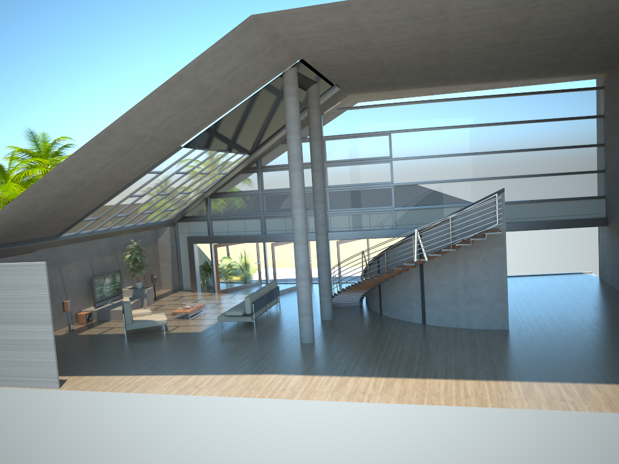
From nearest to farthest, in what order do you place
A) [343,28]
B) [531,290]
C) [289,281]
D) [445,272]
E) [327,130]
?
[343,28] < [445,272] < [531,290] < [327,130] < [289,281]

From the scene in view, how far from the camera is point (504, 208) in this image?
1348cm

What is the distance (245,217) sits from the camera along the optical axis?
817 inches

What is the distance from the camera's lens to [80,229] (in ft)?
51.9

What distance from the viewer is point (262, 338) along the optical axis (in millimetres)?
14470

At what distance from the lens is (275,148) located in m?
20.1

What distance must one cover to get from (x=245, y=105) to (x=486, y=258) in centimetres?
734

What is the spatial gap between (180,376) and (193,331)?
382 centimetres

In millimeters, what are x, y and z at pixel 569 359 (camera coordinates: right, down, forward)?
(5498, 2695, 11352)

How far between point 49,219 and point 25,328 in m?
3.20

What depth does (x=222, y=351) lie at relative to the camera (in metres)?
13.5

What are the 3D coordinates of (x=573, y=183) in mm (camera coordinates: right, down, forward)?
(9177, -1689, 18603)

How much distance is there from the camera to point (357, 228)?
1955 cm

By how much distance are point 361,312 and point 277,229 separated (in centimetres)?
540

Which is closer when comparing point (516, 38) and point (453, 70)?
point (516, 38)

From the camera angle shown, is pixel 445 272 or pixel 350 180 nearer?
pixel 445 272

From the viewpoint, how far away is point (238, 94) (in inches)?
509

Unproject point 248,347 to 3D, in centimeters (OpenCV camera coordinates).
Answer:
(-155, 295, 1367)

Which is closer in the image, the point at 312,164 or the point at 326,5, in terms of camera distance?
the point at 326,5

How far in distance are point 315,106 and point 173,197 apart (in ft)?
20.2

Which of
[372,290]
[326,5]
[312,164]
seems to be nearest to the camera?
[326,5]

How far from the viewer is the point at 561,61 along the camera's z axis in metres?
15.5

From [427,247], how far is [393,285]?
5.66 ft
